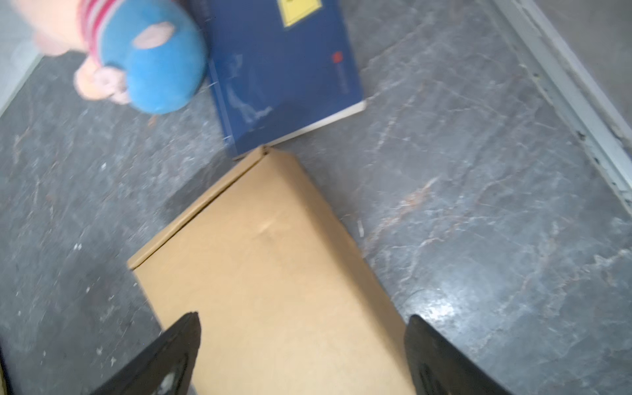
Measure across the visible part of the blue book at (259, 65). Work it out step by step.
Real size ≈ 12.6 cm
Edge pixels: (210, 79), (348, 41)
Apparent size = sqrt((348 - 210)^2 + (79 - 41)^2) = 143 px
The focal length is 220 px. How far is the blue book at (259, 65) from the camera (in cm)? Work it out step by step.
Depth = focal length * real size / apparent size = 220 * 12.6 / 143 = 19.4 cm
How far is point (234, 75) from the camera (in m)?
0.199
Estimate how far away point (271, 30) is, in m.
0.185
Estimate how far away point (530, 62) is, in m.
0.154
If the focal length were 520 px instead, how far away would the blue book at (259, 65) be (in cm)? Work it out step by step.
Depth = focal length * real size / apparent size = 520 * 12.6 / 143 = 45.8 cm
